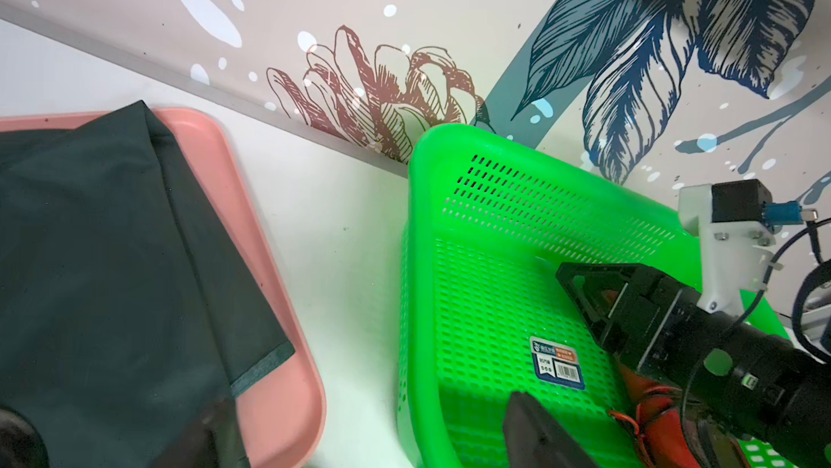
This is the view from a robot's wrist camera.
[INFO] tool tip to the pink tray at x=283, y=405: 6.7 in
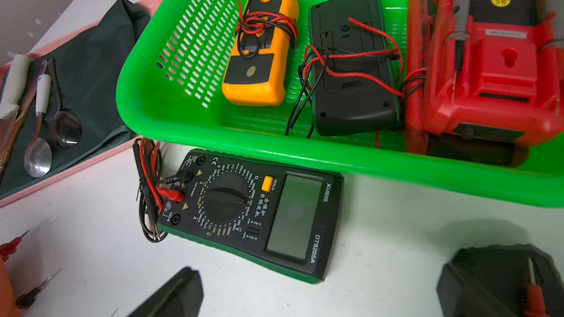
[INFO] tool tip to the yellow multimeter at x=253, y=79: 8.3 in
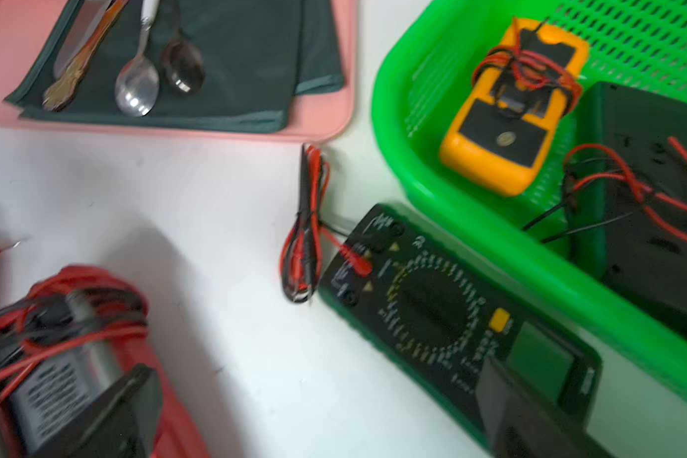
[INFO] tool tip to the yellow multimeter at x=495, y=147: 8.3 in
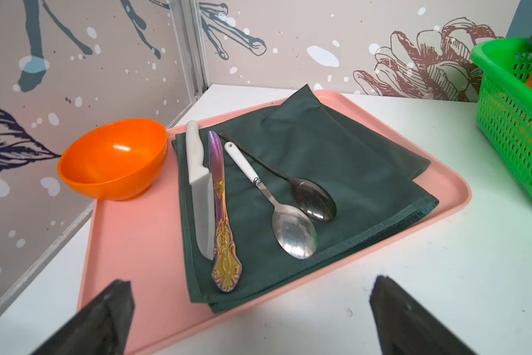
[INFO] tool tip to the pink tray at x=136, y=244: 7.8 in
